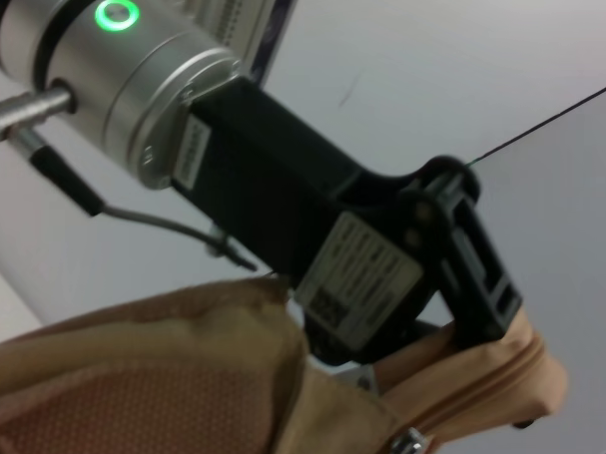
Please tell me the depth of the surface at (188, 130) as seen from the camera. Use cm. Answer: about 19.9 cm
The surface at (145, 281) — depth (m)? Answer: about 0.725 m
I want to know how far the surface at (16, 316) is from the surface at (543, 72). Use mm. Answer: about 693 mm
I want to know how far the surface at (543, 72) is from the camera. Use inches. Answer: about 30.8 in
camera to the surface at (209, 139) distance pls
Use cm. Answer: about 19.7 cm
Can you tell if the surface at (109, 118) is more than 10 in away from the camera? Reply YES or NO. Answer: NO
